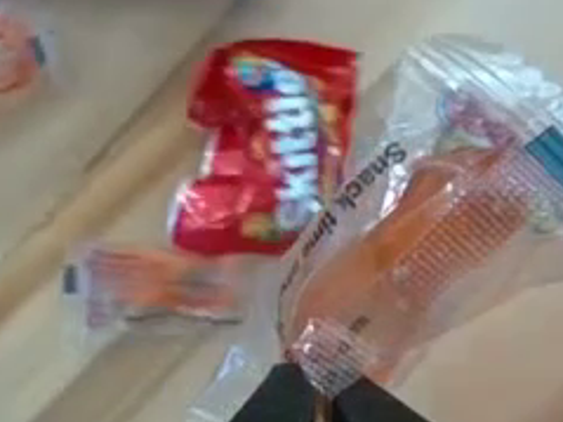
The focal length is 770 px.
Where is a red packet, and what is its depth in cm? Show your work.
Pixel: (276, 86)
Edges: (249, 251), (282, 42)
Apparent size = sqrt((282 - 249)^2 + (251 - 42)^2) = 212 px
Actual size ≈ 6.3 cm
Depth = focal length * actual size / apparent size = 770 * 6.3 / 212 = 22.9 cm
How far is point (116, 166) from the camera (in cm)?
24.3
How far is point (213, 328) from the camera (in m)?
0.259
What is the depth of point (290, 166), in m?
0.222
